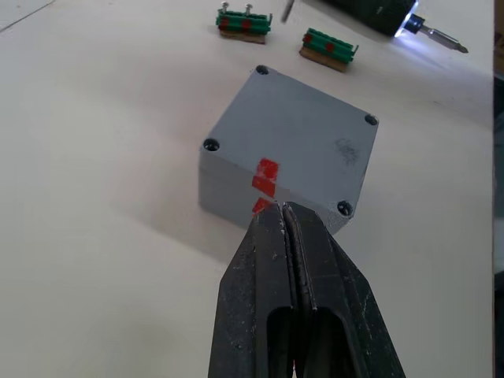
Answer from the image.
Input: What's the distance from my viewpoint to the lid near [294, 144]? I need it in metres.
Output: 0.152
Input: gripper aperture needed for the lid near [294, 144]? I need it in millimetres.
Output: 75
